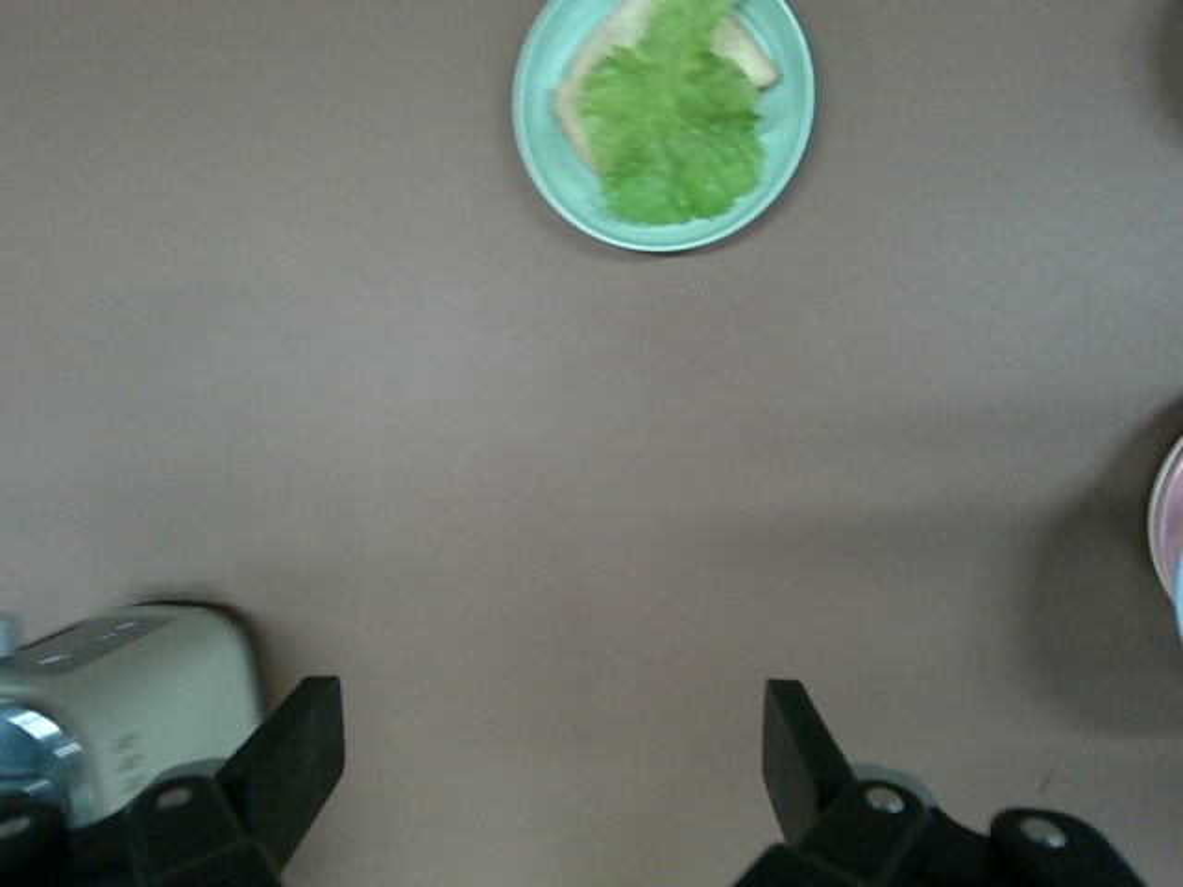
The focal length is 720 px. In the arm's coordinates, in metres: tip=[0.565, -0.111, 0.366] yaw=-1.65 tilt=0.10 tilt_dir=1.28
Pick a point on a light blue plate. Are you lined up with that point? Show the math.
Light blue plate: at (564, 180)
Where the gripper would land: (634, 501)
Gap right in the picture ≈ -0.044 m
Gap up in the picture ≈ 0.231 m
Picture right, in the arm's axes = (cos(yaw), sin(yaw)) = (cos(-1.65), sin(-1.65)) = (-0.079, -0.997)
Picture up, in the arm's axes = (-sin(yaw), cos(yaw)) = (0.997, -0.079)
Move = gap right × picture right + gap up × picture up = -0.044 × (-0.079, -0.997) + 0.231 × (0.997, -0.079) = (0.234, 0.026) m
New position = tip + move = (0.565, -0.111) + (0.234, 0.026) = (0.799, -0.085) m
Distance to move = √(0.234² + 0.026²) = 0.235 m
Lined up (within 0.02 m)? 0.235 ≥ 0.02, so no
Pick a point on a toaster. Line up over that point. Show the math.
Toaster: at (137, 693)
Where the gripper would land: (634, 501)
Gap right in the picture ≈ -0.316 m
Gap up in the picture ≈ -0.107 m
Picture right, in the arm's axes = (cos(yaw), sin(yaw)) = (cos(-1.65), sin(-1.65)) = (-0.079, -0.997)
Picture up, in the arm's axes = (-sin(yaw), cos(yaw)) = (0.997, -0.079)
Move = gap right × picture right + gap up × picture up = -0.316 × (-0.079, -0.997) + (-0.107) × (0.997, -0.079) = (-0.082, 0.324) m
New position = tip + move = (0.565, -0.111) + (-0.082, 0.324) = (0.483, 0.213) m
Distance to move = √((-0.082)² + 0.324²) = 0.334 m
Already lined up (within 0.02 m)? 0.334 ≥ 0.02, so no
